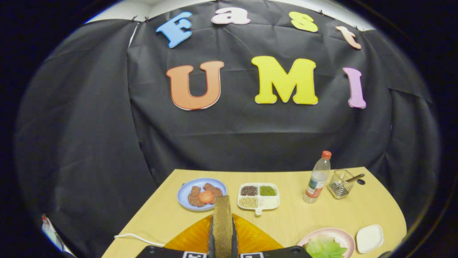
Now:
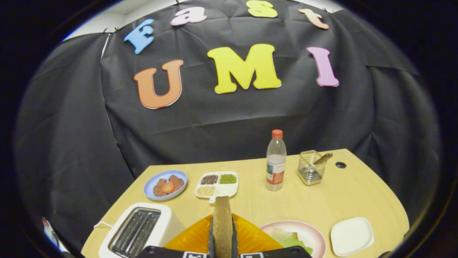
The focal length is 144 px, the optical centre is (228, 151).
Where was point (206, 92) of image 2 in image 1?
[245, 100]
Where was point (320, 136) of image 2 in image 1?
[343, 153]
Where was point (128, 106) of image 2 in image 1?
[156, 103]
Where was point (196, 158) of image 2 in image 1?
[226, 166]
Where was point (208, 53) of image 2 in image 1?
[252, 60]
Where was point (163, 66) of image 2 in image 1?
[201, 65]
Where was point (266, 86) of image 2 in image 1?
[304, 102]
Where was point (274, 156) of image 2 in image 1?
[319, 173]
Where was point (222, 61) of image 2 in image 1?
[266, 71]
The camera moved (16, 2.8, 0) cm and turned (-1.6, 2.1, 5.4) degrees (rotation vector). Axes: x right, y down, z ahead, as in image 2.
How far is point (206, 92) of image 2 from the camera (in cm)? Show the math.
Same point in image 1: (245, 100)
Lens distortion: too large to triangulate
Estimated depth ≈ 71.4 cm
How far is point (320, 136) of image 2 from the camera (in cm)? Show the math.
Same point in image 1: (343, 153)
Lens distortion: too large to triangulate
Estimated depth ≈ 77.8 cm
